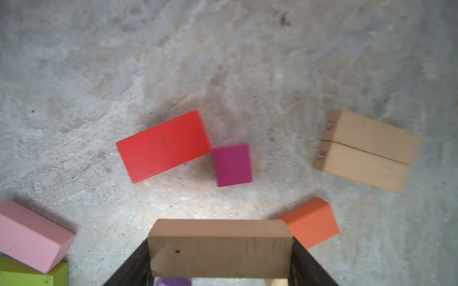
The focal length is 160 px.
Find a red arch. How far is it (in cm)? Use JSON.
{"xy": [163, 146], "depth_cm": 11.1}
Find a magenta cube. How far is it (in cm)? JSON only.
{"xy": [232, 165], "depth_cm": 12.9}
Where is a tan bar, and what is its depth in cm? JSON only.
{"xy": [221, 232], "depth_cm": 8.4}
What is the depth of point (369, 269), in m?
0.166
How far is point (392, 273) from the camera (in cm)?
16.7
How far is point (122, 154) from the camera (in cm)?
11.0
